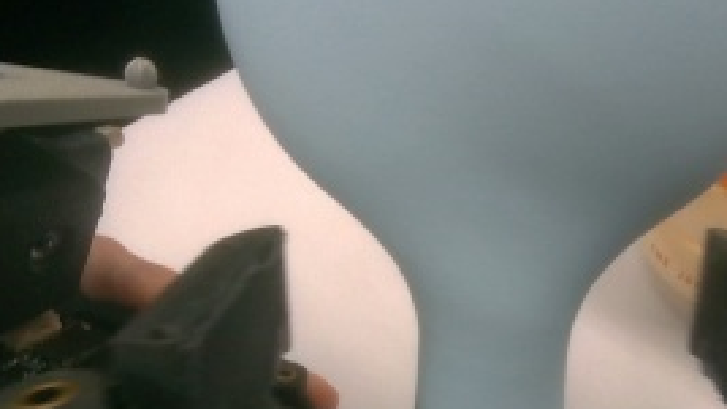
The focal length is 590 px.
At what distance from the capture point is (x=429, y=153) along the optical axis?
74mm

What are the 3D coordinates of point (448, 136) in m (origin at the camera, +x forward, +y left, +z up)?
(0.072, -0.011, 0.008)

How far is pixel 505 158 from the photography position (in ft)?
0.24

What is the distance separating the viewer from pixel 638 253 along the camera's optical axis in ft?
0.82

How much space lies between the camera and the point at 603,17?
0.06 m

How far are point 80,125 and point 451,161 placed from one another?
79mm

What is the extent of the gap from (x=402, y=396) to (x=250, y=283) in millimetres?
166

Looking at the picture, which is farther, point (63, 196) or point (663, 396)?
point (663, 396)

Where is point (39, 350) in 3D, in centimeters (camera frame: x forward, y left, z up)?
(12.1, 6.2, -2.8)

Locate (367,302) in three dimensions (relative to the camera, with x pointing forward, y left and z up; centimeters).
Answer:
(27.1, -0.3, -4.5)

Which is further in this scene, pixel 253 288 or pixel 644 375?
pixel 644 375

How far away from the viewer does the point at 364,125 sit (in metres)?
0.08

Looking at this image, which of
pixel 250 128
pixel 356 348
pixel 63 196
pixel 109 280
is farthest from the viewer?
pixel 250 128

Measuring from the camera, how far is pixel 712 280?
8.1cm

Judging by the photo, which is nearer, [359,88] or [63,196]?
[359,88]

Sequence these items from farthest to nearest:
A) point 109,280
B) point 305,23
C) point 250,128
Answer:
point 250,128 > point 109,280 > point 305,23

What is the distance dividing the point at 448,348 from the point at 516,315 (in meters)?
0.01

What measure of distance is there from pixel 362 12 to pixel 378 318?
8.12 inches

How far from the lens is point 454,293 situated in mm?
83

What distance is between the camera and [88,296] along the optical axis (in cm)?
14.4

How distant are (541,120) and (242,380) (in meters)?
0.05

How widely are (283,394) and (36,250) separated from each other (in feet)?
0.18

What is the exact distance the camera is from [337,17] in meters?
0.07
